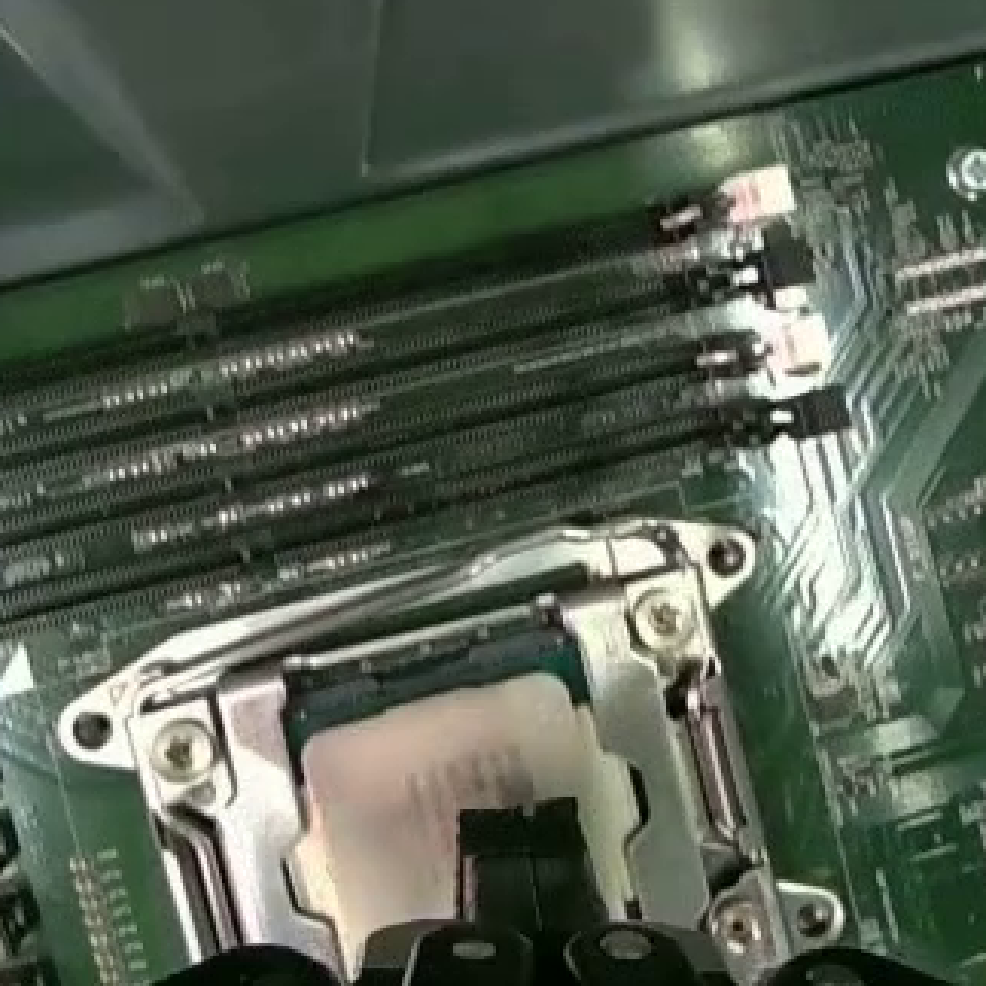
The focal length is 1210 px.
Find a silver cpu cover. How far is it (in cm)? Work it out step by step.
Position in the image: (308, 744)
Edge pixels: (172, 873), (734, 736)
Size in pixels = √((734 - 172)² + (873 - 736)²) = 578 px
True size ≈ 8.1 cm
Distance = focal length · true size / size in pixels = 1210 · 8.1 / 578 = 17.0 cm
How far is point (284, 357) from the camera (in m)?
0.171
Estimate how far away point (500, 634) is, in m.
0.171
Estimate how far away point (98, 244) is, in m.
0.166
